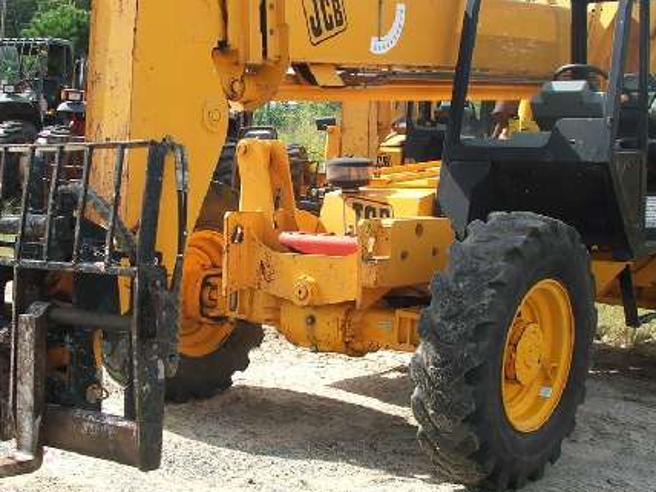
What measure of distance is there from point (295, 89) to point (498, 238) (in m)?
1.36

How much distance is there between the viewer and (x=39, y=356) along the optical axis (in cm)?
464

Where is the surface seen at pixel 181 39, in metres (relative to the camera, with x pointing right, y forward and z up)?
(-0.67, 5.13, 0.94)

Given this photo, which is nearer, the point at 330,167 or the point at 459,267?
the point at 459,267

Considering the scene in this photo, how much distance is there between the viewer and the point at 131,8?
16.2ft

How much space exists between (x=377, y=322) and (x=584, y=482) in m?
1.31

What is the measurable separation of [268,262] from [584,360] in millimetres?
1727

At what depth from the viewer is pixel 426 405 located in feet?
17.0

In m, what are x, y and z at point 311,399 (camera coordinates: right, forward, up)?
(-0.10, 7.21, -0.97)

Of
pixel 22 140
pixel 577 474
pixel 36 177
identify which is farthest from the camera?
pixel 22 140

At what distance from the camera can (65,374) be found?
187 inches

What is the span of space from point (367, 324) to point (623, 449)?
1.61m

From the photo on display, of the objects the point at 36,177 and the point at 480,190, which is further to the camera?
the point at 480,190

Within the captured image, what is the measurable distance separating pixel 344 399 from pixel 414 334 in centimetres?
148

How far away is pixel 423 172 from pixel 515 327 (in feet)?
5.96

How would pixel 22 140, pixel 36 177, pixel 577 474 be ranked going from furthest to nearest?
pixel 22 140 > pixel 577 474 > pixel 36 177

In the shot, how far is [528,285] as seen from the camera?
5.34 meters

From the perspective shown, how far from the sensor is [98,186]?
4.99m

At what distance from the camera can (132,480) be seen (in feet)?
17.7

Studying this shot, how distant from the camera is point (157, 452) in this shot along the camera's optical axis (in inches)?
174

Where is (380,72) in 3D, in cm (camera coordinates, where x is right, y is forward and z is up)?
(29, 622, 95)

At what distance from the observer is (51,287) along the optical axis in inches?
192

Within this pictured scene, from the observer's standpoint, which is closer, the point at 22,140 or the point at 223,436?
the point at 223,436
